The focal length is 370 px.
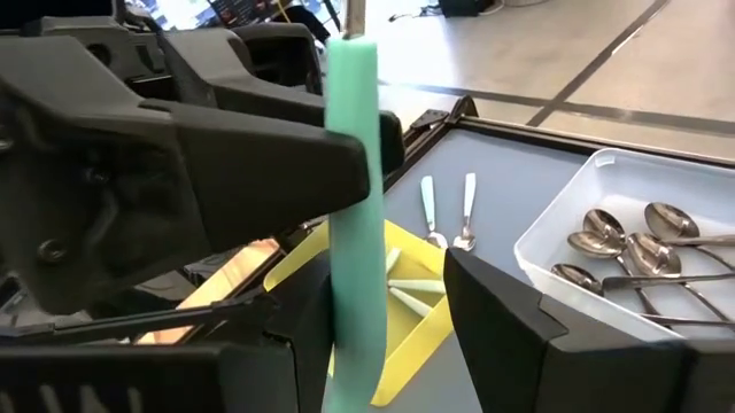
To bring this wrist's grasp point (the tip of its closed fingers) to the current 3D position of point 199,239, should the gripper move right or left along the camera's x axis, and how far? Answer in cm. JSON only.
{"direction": "left", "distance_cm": 4.3}

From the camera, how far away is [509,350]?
73mm

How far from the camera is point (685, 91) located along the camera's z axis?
1704 mm

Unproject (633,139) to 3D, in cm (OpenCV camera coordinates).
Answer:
(118.3, -30.1, 164.3)

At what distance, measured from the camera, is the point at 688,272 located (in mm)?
366

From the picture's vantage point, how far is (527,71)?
2420 mm

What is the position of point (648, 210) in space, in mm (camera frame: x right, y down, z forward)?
(310, 4, 407)

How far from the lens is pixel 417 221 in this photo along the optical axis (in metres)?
0.594

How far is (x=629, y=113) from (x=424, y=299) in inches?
72.36

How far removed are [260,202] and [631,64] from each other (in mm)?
2539

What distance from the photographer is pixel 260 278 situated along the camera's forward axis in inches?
26.19

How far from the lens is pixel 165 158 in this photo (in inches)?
2.66

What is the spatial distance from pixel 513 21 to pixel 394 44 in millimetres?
1268

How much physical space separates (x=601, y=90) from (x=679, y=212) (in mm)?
1931

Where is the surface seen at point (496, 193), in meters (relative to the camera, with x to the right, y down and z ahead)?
(0.195, -0.021, 0.559)

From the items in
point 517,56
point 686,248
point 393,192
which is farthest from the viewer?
point 517,56

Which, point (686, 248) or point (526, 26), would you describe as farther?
point (526, 26)

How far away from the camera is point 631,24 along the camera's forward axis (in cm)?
225.5

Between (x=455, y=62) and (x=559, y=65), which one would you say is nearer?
(x=559, y=65)

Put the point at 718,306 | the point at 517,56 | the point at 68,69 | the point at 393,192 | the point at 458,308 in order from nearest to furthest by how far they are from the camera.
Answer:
the point at 68,69 < the point at 458,308 < the point at 718,306 < the point at 393,192 < the point at 517,56

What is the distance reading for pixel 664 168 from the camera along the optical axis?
1.344 feet

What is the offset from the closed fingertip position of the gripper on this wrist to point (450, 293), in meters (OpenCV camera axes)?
(0.013, 0.005, -0.006)

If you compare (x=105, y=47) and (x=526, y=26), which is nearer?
(x=105, y=47)

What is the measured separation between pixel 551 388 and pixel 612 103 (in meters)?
2.236

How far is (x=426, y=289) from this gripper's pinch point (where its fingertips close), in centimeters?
38.8

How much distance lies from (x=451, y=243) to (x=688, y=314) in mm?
261

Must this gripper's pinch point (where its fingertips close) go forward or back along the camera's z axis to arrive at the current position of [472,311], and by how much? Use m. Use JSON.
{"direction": "back", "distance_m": 0.020}
